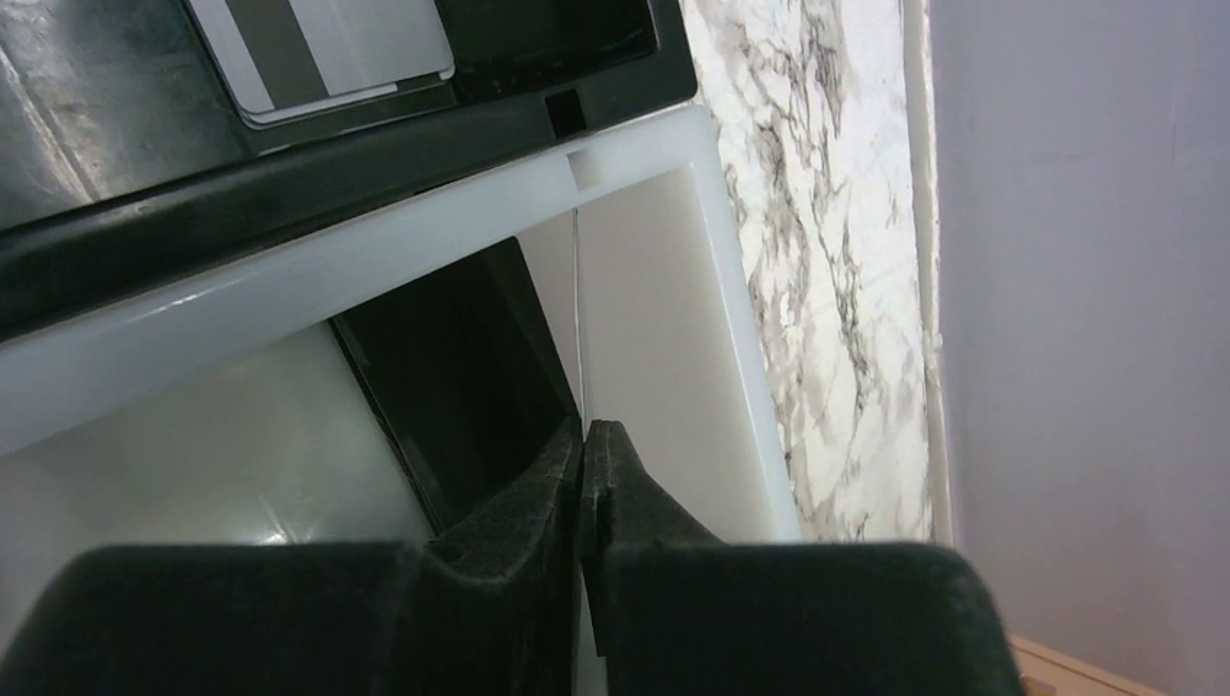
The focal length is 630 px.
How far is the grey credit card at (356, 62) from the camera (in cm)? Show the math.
Real span ≈ 5.5 cm
Opposite edges: (216, 62), (453, 62)
Span in pixels = 453 - 216 = 237 px
Distance from the camera = focal length · real span / span in pixels = 630 · 5.5 / 237 = 14.6 cm
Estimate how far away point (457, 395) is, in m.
0.18
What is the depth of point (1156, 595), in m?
0.36
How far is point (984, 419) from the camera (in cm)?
40.6
